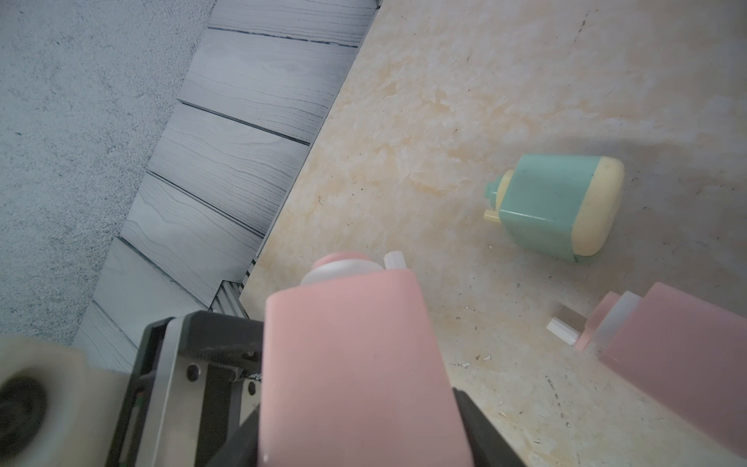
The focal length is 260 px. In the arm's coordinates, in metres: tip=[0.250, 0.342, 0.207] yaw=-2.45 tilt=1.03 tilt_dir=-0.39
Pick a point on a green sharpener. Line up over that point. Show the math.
Green sharpener: at (558, 206)
Where the gripper would land: (369, 398)
Offset right in the picture ≈ 0.071 m
Offset up in the picture ≈ 0.103 m
Picture right, in the arm's axes = (cos(yaw), sin(yaw)) = (cos(-2.45), sin(-2.45)) = (-0.770, -0.638)
Picture up, in the arm's axes = (-sin(yaw), cos(yaw)) = (0.638, -0.770)
Move = offset right * picture right + offset up * picture up = 0.071 * (-0.770, -0.638) + 0.103 * (0.638, -0.770) = (0.011, -0.125) m
New position = tip + move = (0.250, 0.342) + (0.011, -0.125) = (0.261, 0.217) m
Distance to move = sqrt(0.011^2 + (-0.125)^2) = 0.125 m
Lined up already (within 0.02 m)? 0.125 >= 0.02, so no
